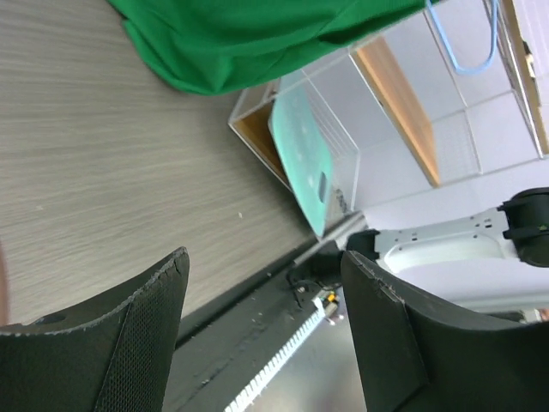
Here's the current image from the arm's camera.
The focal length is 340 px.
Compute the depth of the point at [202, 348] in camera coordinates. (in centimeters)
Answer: Approx. 43.6 centimeters.
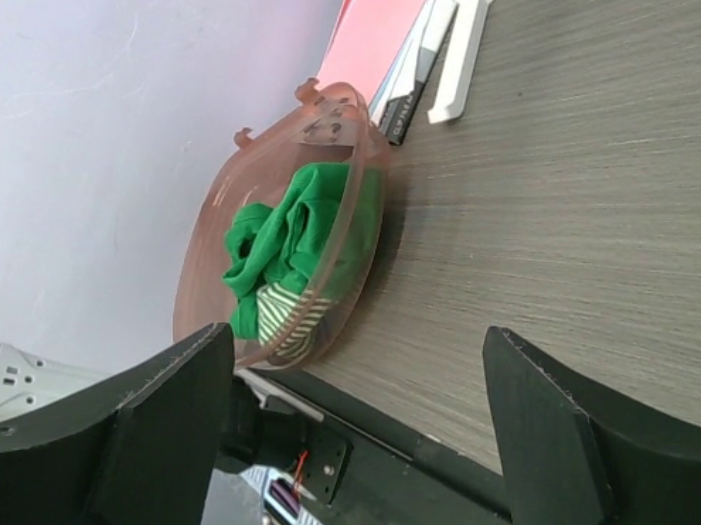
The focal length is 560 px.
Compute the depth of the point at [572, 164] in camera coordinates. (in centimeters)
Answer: Approx. 47.3 centimeters.
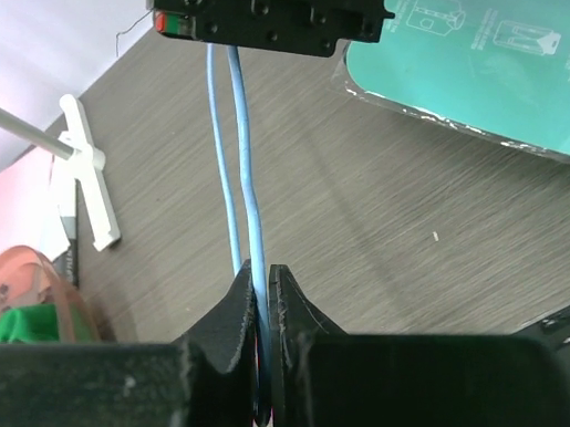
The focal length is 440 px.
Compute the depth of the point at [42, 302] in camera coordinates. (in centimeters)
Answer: Approx. 60.6 centimeters.
